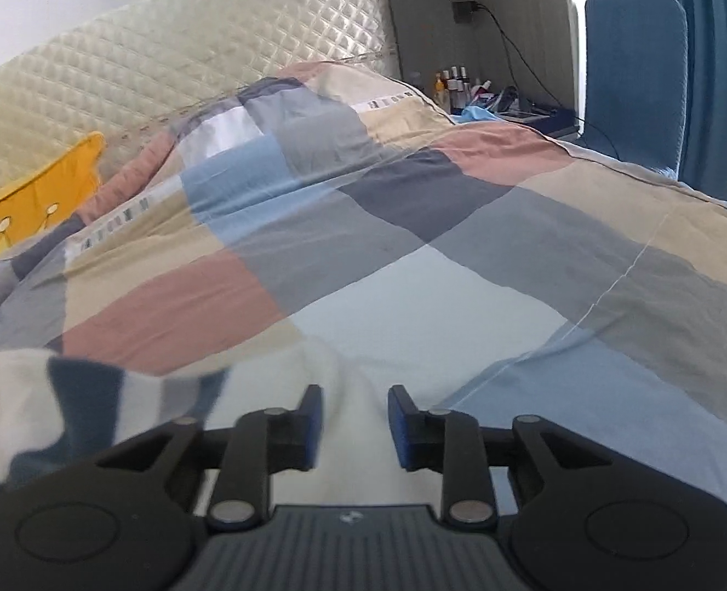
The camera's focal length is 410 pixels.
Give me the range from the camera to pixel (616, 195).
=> About 42.0 centimetres
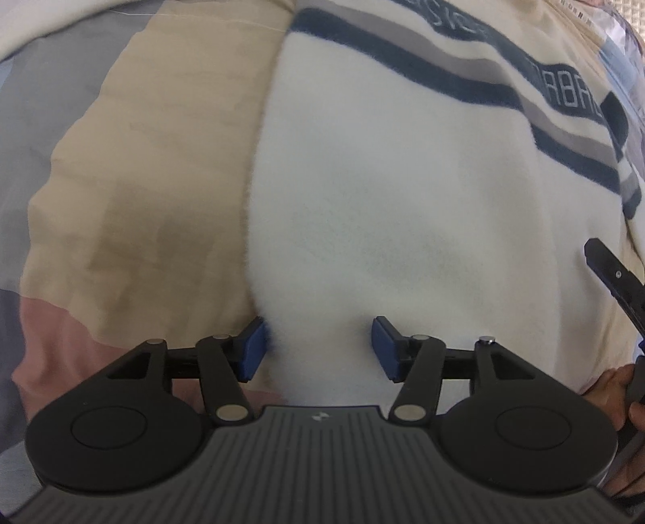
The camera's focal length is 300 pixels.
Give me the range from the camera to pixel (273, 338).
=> About 15.6 centimetres
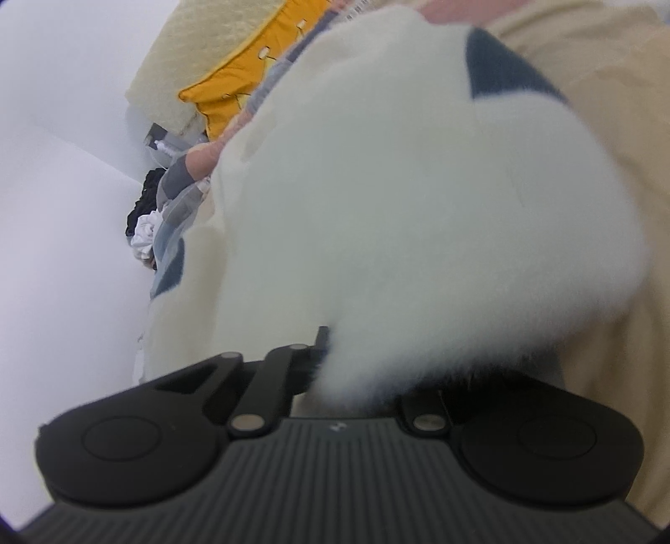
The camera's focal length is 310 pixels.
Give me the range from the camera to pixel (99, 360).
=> About 89.9 centimetres
